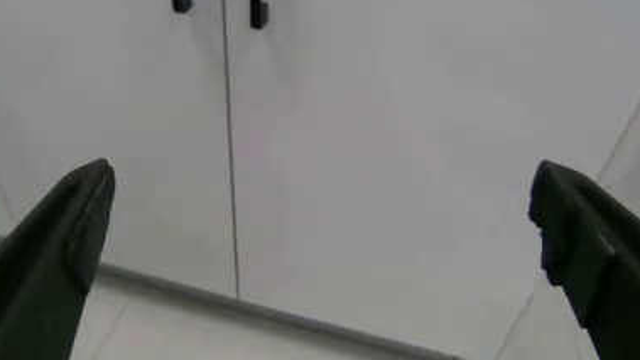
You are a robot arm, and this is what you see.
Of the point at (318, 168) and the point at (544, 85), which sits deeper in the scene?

The point at (318, 168)

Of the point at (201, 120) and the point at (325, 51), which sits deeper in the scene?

The point at (201, 120)

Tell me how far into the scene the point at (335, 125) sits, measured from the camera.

~58.8 cm

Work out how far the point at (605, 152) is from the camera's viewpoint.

~52.7 cm

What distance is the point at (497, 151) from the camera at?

~55.7 cm

